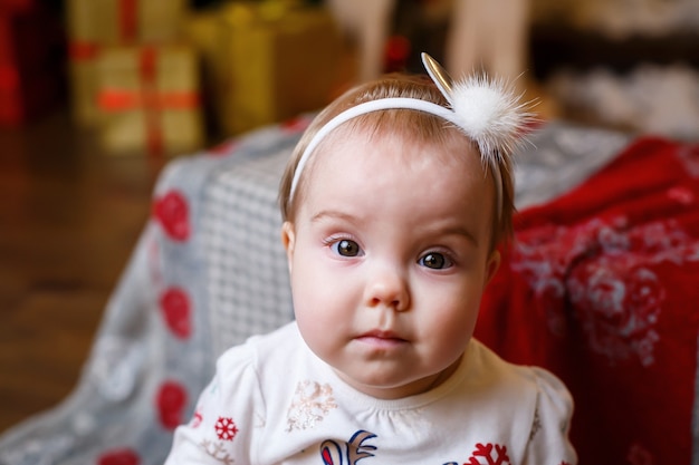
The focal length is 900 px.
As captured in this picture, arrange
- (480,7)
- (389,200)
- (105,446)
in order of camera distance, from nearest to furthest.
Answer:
(389,200) → (105,446) → (480,7)

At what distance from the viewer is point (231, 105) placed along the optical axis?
113 inches

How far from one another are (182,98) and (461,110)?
215 cm

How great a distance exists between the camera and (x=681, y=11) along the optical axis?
2.70 meters

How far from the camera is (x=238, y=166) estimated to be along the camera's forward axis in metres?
1.45

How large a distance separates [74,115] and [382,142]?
2.53 meters

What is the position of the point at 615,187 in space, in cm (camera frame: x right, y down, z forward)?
(39, -6, 131)

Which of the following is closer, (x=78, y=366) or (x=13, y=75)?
(x=78, y=366)

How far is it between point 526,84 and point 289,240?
1982mm

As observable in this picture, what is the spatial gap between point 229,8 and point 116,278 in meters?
1.23

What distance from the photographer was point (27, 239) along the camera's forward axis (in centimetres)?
223

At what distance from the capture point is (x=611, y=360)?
42.8 inches

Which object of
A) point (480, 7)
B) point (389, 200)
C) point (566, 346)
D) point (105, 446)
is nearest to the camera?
point (389, 200)

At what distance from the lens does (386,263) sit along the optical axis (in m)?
0.73

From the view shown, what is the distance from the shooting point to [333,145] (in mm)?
763

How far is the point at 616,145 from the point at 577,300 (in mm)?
505

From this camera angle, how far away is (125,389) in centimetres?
160

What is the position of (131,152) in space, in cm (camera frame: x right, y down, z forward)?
(-67, -25, 279)

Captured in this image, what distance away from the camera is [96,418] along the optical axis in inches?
62.1

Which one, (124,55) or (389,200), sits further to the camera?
(124,55)

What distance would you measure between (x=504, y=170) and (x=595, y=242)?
16.6 inches

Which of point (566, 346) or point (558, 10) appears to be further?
point (558, 10)

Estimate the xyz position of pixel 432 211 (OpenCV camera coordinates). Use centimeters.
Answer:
(7, -2, 73)
